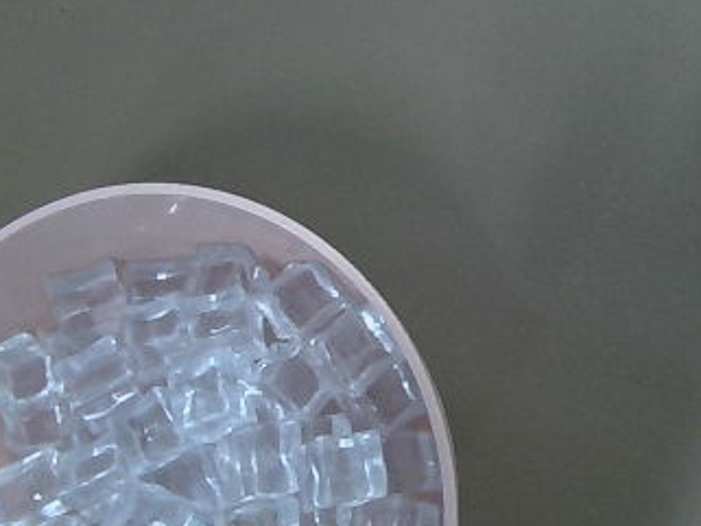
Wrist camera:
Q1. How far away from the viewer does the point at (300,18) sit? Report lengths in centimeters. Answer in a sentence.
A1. From the lens, the point at (300,18) is about 42.2 cm away.

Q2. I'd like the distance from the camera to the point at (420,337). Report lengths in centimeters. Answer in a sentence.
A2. Seen from the camera, the point at (420,337) lies at a depth of 39.3 cm.

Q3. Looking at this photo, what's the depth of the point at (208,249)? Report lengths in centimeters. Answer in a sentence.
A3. The estimated depth of the point at (208,249) from the camera is 36.9 cm.

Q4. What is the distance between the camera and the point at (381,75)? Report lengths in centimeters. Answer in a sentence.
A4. The point at (381,75) lies at roughly 40.8 cm from the camera.

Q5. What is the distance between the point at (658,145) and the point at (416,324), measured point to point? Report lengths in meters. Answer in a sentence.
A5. distance from the point at (658,145) to the point at (416,324) is roughly 0.116 m

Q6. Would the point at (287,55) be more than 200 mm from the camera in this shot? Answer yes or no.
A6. yes

